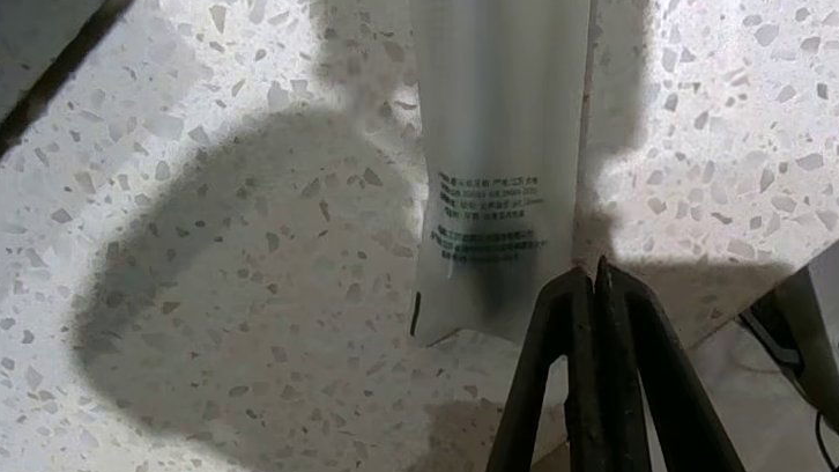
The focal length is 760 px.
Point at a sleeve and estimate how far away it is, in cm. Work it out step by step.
Pixel: (498, 115)
Edges: (421, 125), (581, 125)
Size in pixels = 581 - 421 = 160 px
True size: about 3.2 cm
Depth = focal length * true size / size in pixels = 760 * 3.2 / 160 = 15.2 cm
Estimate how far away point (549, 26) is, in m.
0.141
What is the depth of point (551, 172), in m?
0.150
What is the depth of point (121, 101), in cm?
15.5
